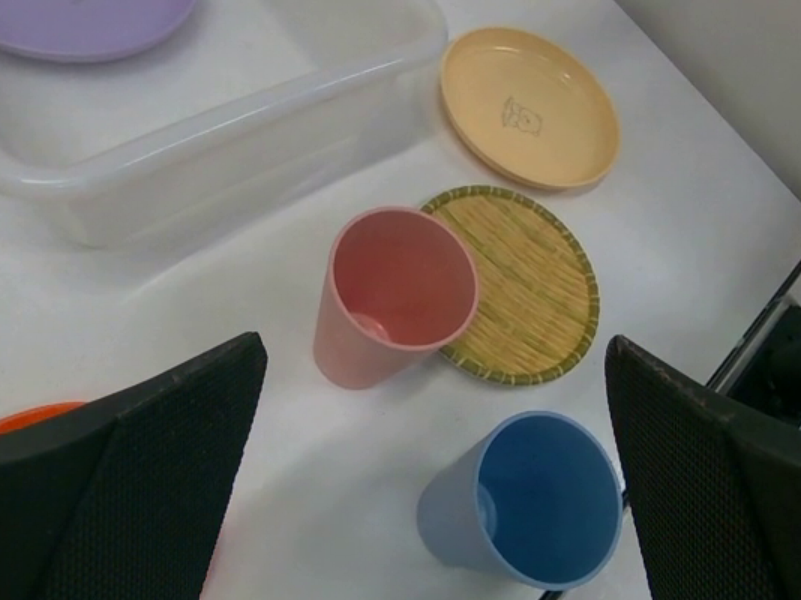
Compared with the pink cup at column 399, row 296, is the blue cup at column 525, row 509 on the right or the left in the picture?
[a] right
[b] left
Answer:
[a] right
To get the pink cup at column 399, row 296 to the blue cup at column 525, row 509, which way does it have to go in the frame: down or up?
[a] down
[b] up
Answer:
[a] down
